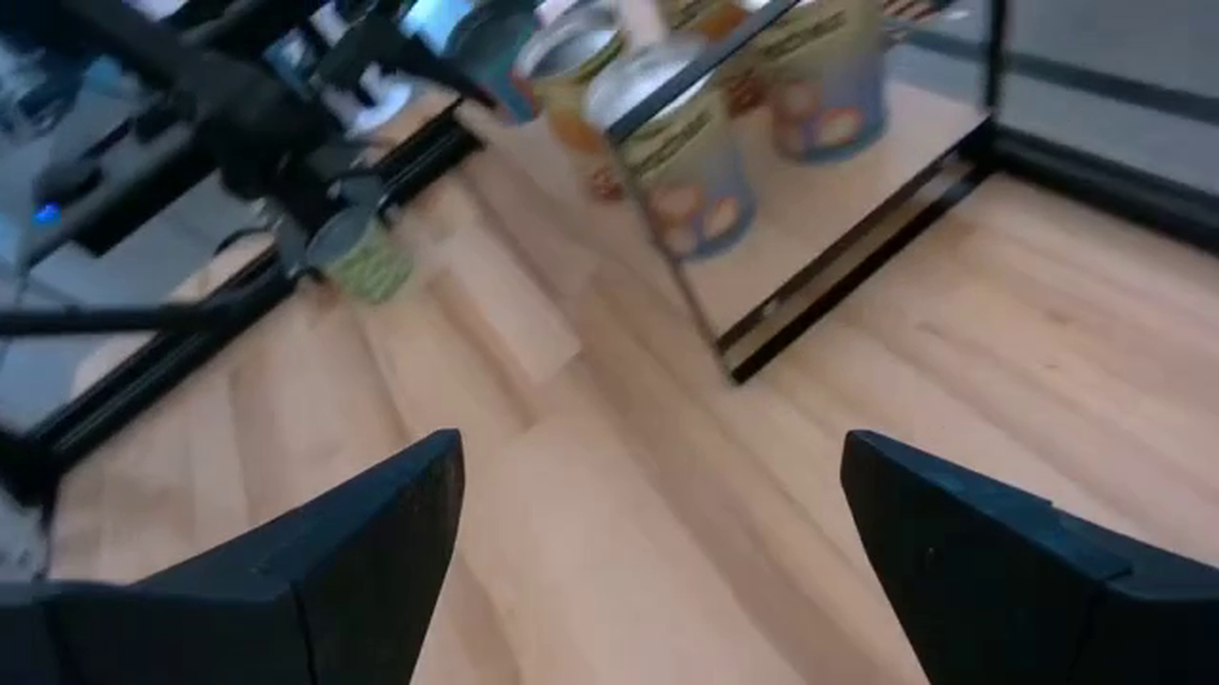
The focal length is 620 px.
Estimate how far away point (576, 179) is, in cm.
45.1
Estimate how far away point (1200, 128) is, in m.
1.228
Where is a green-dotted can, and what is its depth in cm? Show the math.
Location: (357, 255)
Edge pixels: (329, 223), (396, 290)
Apparent size = sqrt((396 - 329)**2 + (290 - 223)**2) = 95 px
Real size ~ 8.1 cm
Distance from the camera = focal length * real size / apparent size = 620 * 8.1 / 95 = 52.9 cm
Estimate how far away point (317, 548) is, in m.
0.065
